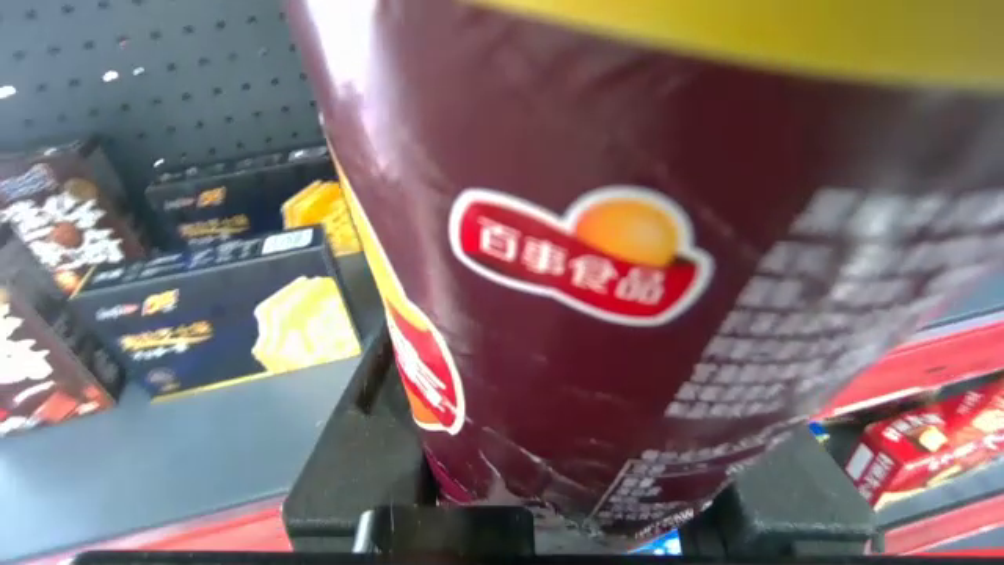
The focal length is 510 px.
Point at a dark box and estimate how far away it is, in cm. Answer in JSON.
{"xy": [210, 314], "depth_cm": 34.3}
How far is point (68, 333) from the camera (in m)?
0.341
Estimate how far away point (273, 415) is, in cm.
36.4
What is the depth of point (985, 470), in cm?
67.5
